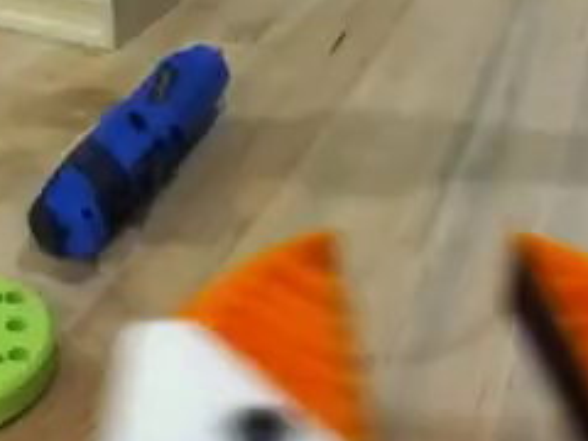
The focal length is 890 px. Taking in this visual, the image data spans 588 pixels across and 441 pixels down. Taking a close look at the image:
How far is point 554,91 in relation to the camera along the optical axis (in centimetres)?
64.2

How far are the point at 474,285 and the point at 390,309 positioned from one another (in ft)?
0.161

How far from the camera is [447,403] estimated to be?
1.278 ft

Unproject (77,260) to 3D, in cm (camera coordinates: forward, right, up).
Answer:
(45.0, -11.1, -2.1)

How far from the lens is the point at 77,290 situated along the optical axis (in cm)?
43.2

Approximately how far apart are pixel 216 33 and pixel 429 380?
38.8 centimetres

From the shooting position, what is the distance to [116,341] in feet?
1.328

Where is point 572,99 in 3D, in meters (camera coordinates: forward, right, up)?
(0.636, 0.191, 0.084)

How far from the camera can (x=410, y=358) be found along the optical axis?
41.1 centimetres

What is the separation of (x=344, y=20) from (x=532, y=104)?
18.3 cm

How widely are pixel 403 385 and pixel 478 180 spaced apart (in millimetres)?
184

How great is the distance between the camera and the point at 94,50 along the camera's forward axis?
0.660 m

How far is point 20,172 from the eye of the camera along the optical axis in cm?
51.6

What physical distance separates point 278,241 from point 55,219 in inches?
4.63

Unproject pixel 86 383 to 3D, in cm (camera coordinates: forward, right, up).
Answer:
(38.2, -9.0, -7.1)

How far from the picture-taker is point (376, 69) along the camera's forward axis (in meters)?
0.657

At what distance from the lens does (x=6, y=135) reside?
0.550m

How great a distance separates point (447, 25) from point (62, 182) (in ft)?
1.318
